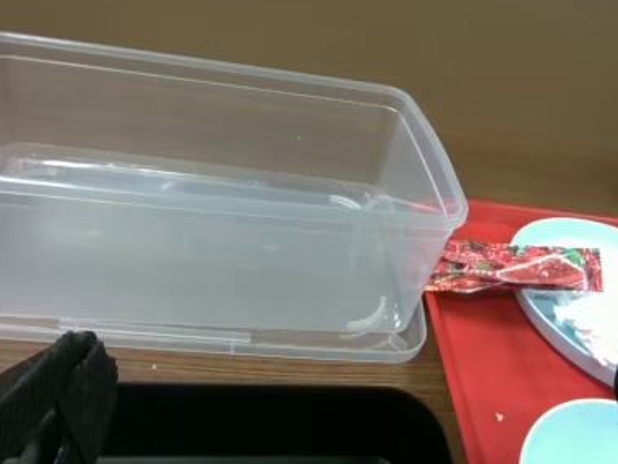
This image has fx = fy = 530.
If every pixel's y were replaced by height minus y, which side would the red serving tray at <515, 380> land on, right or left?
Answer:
right
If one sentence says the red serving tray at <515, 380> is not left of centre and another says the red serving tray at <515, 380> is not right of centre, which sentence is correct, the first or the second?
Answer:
the first
